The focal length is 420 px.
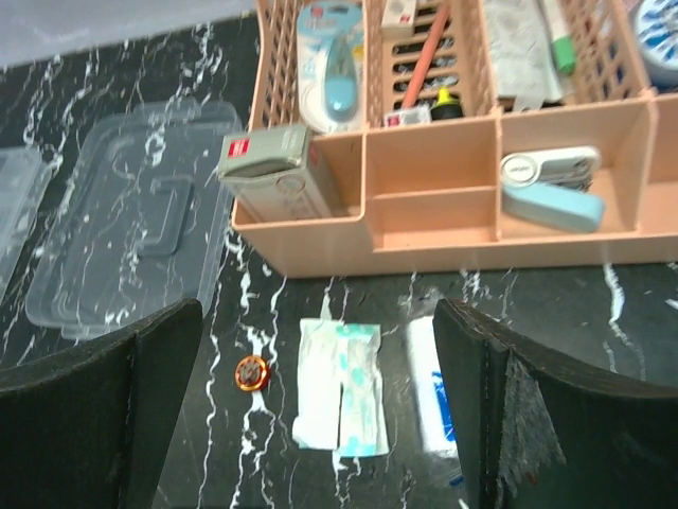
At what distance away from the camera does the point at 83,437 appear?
0.252ft

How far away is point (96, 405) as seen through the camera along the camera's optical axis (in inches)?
3.19

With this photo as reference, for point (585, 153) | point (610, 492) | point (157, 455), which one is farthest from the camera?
point (585, 153)

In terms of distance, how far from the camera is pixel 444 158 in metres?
0.276

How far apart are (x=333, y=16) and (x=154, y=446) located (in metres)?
0.416

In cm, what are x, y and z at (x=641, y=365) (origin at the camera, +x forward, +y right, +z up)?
(25.5, 18.7, -6.6)

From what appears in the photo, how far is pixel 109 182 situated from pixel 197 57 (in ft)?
0.576

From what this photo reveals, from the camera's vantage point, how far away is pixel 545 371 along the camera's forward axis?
0.079 m

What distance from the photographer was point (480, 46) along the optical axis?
0.307 metres

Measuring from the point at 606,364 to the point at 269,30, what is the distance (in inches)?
13.55

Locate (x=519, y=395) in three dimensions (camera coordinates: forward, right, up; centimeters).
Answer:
(8.3, 3.6, -2.7)

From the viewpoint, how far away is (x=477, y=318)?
117 mm

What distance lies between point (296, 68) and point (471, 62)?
156mm

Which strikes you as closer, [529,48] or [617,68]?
[617,68]

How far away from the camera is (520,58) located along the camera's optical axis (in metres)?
0.333

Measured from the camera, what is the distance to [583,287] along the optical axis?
0.281 metres

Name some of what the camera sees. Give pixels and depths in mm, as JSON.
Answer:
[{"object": "grey carton", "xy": [270, 164], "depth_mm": 234}, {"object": "white-and-teal packet", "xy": [339, 387], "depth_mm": 287}, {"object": "orange perforated file rack", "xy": [477, 212], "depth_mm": 282}]

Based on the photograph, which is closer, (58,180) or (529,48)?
(529,48)
